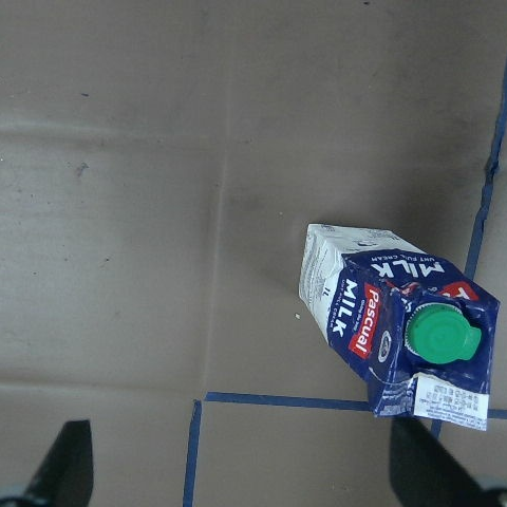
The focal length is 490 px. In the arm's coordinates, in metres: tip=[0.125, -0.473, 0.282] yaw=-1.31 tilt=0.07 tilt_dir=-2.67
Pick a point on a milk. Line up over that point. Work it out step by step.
Milk: at (395, 329)
Spot straight below the gripper: (213, 266)
Error right in the image ≈ 0.090 m
Error up in the image ≈ 0.000 m
Image right, in the arm's axes = (cos(yaw), sin(yaw)) = (cos(-1.31), sin(-1.31)) = (0.258, -0.966)
Image up, in the arm's axes = (-sin(yaw), cos(yaw)) = (0.966, 0.258)
Move = error right × image right + error up × image up = 0.090 × (0.258, -0.966) + 0.000 × (0.966, 0.258) = (0.023, -0.087) m
Goal = tip + move = (0.125, -0.473) + (0.023, -0.087) = (0.148, -0.560) m
Distance to move = √(0.023² + (-0.087)²) = 0.090 m
Already lined up (within 0.02 m)? 0.090 ≥ 0.02, so no
